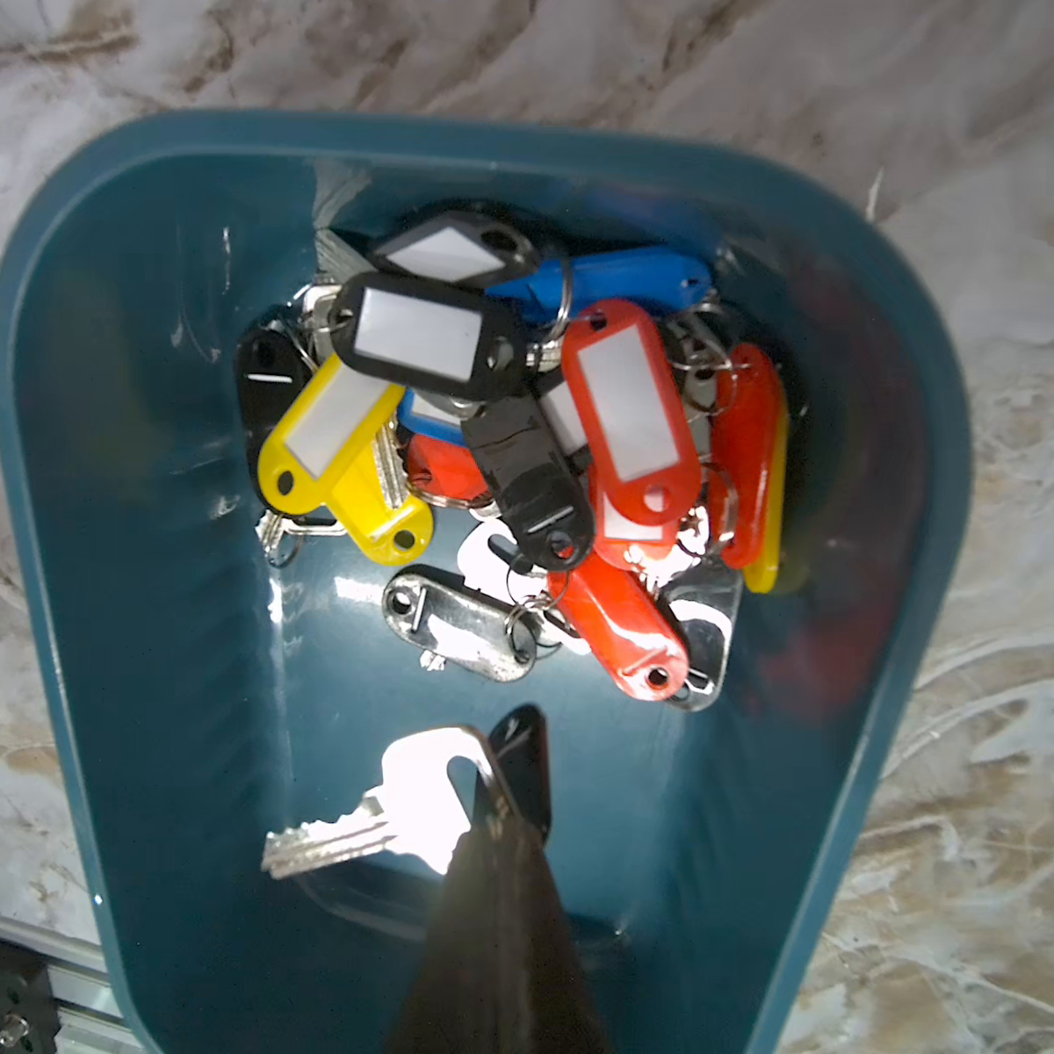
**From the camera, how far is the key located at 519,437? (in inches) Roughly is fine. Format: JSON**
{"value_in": 6}

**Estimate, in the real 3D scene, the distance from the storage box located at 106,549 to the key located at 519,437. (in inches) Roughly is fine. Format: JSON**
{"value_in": 4}

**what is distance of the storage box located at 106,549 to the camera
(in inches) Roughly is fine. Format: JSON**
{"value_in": 5}

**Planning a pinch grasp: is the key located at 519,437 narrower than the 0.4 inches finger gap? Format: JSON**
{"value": false}

